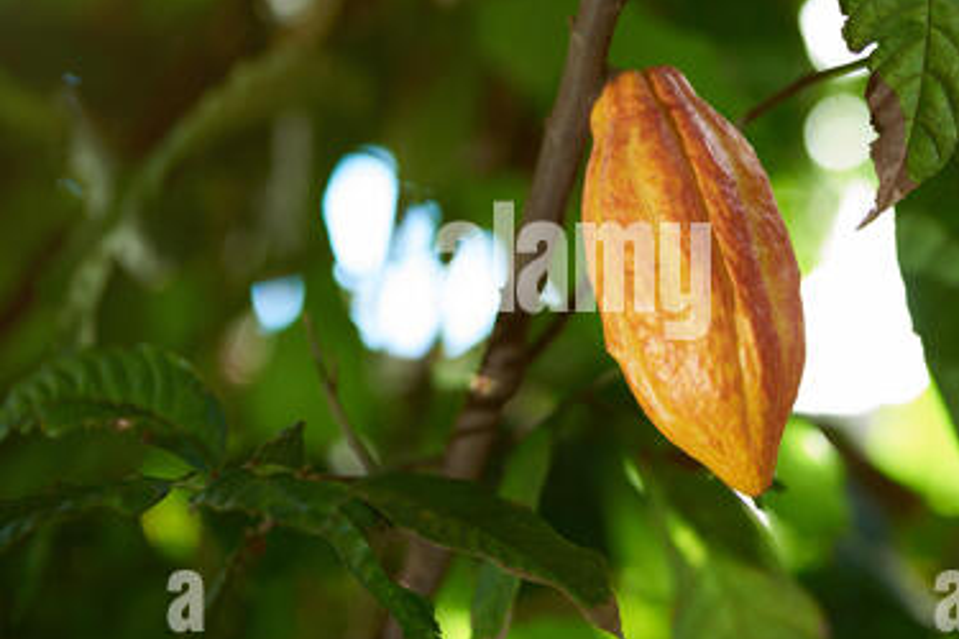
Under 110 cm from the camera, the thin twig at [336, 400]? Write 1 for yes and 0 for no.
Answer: 1
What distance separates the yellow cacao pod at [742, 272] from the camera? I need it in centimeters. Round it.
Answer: 72 cm.
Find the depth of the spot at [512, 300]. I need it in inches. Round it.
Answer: 33 in.
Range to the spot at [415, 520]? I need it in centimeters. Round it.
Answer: 78 cm.
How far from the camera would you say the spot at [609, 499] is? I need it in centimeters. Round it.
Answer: 111 cm.
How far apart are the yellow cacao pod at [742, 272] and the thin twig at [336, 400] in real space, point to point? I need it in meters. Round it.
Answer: 0.24 m.
